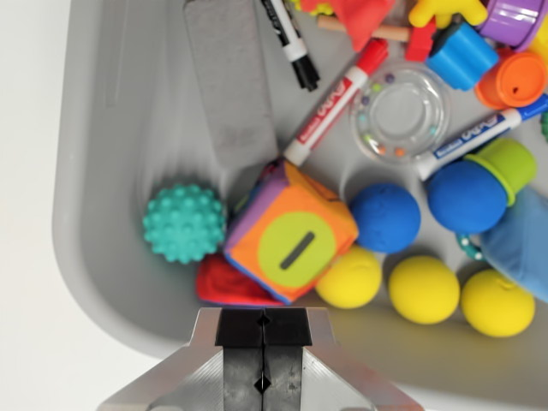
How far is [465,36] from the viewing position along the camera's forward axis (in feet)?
1.10

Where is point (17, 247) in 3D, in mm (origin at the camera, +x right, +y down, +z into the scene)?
(-261, 39, 432)

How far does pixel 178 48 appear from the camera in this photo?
361 mm

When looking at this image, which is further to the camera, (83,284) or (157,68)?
(157,68)

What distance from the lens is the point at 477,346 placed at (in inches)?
16.00

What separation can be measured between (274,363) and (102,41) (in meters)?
0.23

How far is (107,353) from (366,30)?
41.2cm

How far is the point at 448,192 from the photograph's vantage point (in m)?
0.38

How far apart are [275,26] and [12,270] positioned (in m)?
0.35

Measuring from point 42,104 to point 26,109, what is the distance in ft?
0.05

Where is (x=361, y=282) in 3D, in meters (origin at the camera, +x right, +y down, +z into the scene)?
(0.070, 0.066, 0.379)

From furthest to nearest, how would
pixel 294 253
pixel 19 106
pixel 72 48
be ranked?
pixel 19 106 → pixel 294 253 → pixel 72 48

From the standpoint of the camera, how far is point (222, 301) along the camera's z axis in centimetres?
37.0

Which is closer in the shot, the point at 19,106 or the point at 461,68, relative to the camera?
the point at 461,68

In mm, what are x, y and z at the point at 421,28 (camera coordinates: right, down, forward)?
(108, -137, 336)

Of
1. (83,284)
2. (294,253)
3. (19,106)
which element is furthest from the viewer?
(19,106)

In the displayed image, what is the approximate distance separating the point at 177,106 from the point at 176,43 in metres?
0.05

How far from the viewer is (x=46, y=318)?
18.05 inches

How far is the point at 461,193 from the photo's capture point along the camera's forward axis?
1.219 feet

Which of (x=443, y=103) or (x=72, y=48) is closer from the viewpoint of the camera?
(x=72, y=48)

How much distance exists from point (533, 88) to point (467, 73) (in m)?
0.06

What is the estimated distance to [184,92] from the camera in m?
0.37

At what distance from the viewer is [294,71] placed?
0.36m
